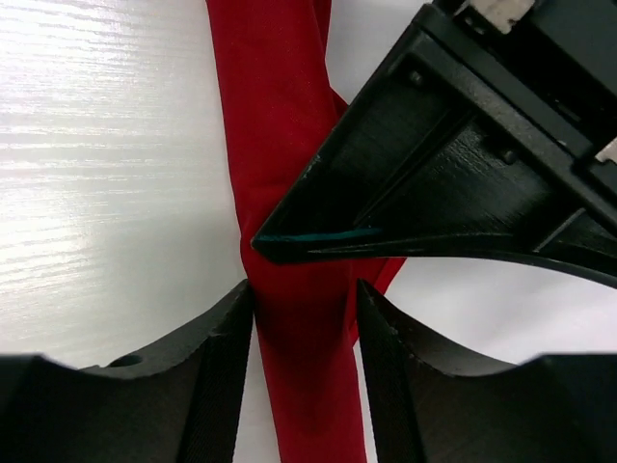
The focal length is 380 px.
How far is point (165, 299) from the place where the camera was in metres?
0.141

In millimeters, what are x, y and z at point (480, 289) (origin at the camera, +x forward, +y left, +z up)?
(213, -99, -33)

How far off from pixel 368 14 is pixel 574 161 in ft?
0.344

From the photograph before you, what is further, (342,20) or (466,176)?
(342,20)

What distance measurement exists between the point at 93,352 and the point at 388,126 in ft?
0.411

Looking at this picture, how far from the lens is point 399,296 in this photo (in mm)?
188

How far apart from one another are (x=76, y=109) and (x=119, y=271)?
5.5 centimetres

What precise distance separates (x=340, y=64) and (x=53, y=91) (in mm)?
101

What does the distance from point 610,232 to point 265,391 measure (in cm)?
13.9

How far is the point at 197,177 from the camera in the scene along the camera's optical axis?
0.447 ft

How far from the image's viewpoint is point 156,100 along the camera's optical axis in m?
0.126

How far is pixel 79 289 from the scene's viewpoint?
0.128 m

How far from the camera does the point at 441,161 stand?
9.7 centimetres

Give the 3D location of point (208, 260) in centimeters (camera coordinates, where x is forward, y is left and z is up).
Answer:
(14.4, 3.8, -1.1)

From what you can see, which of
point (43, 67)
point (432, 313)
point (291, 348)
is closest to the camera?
point (43, 67)

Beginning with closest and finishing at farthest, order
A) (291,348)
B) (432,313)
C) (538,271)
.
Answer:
(291,348)
(432,313)
(538,271)

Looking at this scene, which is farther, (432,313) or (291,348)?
(432,313)

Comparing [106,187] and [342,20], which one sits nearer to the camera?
[106,187]

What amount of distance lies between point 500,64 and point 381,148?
0.033 m

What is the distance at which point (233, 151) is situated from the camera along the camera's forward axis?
131 millimetres

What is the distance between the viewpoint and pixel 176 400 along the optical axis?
0.225 ft

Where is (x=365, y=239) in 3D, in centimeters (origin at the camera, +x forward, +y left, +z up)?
(11.5, -1.8, -0.2)

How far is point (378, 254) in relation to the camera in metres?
0.113
